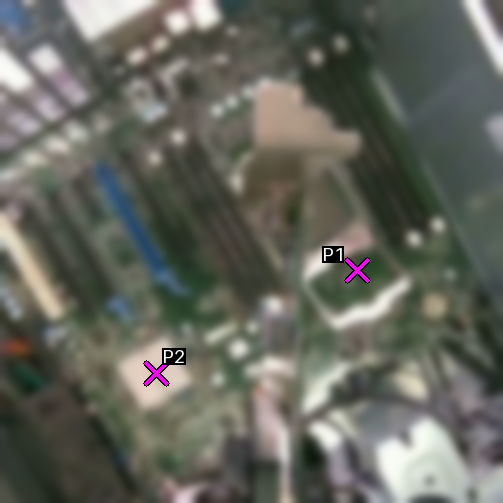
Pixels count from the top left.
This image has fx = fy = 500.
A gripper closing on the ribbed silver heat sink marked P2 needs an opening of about 1.7 in.
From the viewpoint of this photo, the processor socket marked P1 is 14.8 in away.
